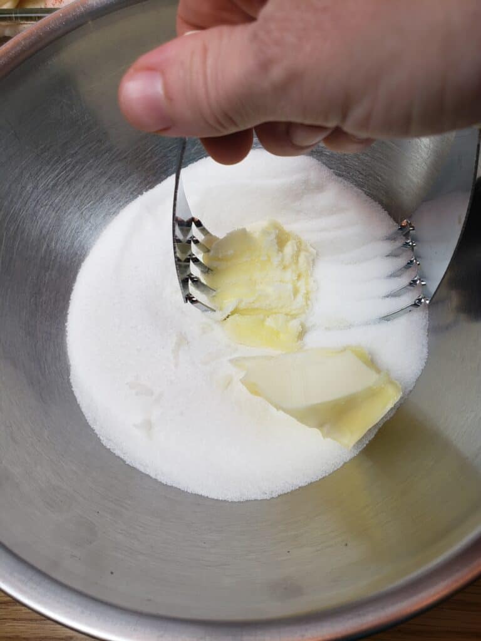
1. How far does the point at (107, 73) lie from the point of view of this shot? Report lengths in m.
0.334 m.
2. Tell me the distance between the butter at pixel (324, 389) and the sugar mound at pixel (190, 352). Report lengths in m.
0.058 m.
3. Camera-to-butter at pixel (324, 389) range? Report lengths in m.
0.276 m.
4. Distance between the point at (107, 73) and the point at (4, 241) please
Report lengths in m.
0.084 m.
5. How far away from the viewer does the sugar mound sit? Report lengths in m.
0.306 m.
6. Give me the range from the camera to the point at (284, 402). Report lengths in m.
0.277 m.
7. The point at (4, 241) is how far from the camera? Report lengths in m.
0.316 m.
